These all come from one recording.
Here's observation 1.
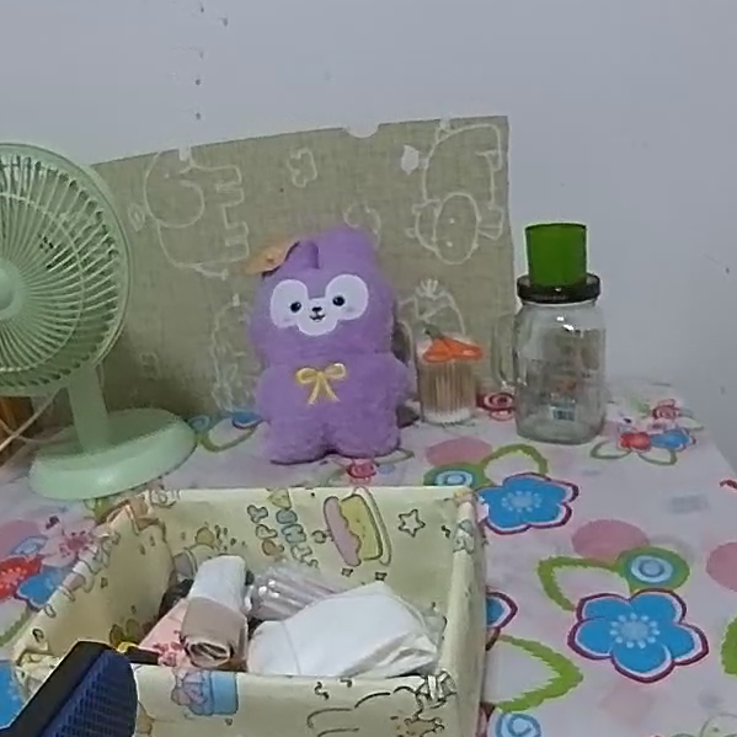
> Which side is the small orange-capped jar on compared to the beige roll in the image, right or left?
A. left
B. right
B.
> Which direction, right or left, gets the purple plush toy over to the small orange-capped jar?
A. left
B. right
B.
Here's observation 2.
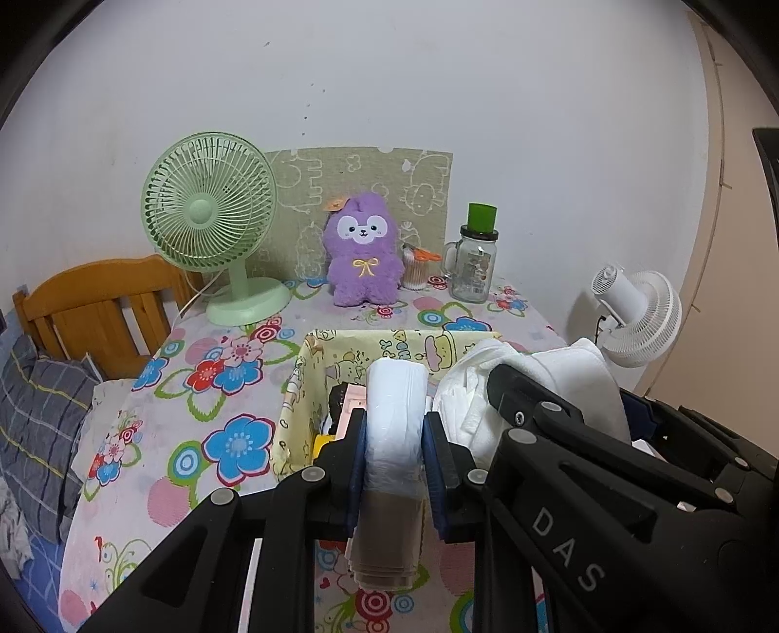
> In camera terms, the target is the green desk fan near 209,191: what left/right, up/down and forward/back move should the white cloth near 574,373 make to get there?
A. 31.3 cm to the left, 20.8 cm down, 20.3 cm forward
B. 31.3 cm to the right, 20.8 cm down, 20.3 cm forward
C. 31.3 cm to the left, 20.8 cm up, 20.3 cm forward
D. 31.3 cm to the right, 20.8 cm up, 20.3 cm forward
C.
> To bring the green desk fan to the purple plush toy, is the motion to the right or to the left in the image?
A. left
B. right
B.
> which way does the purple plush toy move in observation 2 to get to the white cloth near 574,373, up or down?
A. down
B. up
A.
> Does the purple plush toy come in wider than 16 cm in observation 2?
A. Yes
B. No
B.
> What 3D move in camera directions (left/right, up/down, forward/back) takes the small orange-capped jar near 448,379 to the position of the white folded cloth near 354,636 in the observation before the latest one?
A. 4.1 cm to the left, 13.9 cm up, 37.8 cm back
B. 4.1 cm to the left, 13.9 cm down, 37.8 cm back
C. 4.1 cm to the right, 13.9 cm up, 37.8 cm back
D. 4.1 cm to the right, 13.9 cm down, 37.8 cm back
B.
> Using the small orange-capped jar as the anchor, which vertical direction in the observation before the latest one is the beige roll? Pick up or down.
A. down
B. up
A.
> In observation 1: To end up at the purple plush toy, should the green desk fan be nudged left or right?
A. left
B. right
B.
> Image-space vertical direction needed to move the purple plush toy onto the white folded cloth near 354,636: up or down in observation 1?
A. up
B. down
B.
